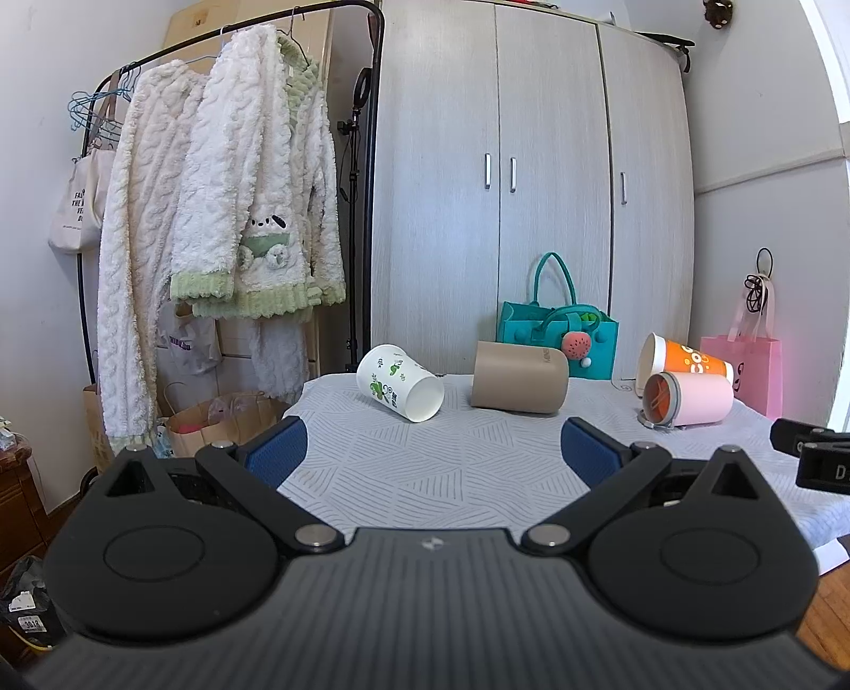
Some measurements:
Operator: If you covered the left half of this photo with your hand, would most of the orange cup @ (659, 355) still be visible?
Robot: yes
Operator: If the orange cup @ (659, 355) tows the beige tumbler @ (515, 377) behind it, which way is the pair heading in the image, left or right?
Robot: right
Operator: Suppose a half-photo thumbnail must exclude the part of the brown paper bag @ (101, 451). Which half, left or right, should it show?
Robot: right
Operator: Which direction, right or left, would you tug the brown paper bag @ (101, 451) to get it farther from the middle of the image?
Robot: left
